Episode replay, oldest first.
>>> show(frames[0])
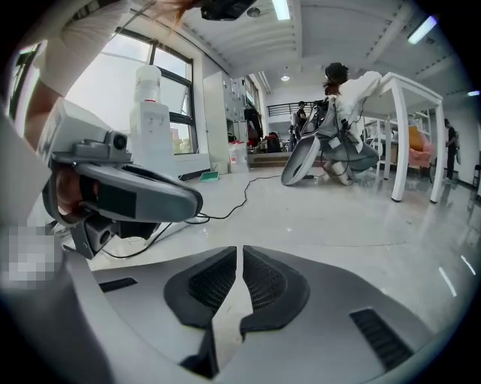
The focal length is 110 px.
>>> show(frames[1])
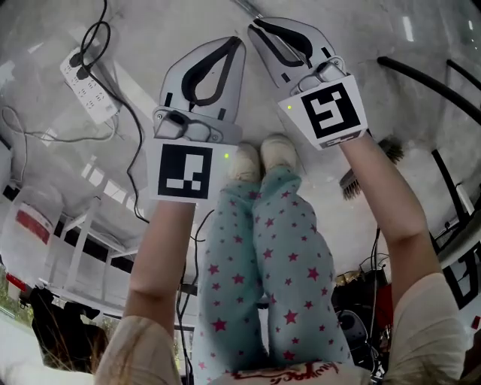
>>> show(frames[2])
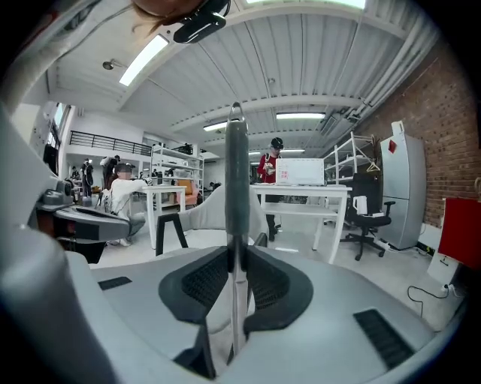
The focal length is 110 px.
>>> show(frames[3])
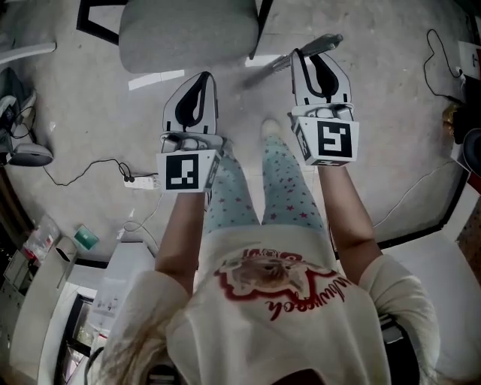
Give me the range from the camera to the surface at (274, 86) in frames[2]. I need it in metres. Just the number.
1.87
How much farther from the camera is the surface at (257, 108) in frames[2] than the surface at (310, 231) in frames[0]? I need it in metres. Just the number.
2.16
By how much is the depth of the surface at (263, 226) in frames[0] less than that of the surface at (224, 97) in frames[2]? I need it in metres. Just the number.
1.93
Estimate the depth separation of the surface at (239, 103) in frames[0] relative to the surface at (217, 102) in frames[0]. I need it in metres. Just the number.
0.39
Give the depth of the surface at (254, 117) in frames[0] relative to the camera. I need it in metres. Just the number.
2.98
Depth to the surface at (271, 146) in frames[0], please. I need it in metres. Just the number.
2.83
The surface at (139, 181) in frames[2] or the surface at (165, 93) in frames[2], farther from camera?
surface at (165, 93) in frames[2]
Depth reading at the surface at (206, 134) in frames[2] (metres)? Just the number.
4.34
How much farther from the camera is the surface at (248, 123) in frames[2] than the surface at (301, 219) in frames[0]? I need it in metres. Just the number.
3.21
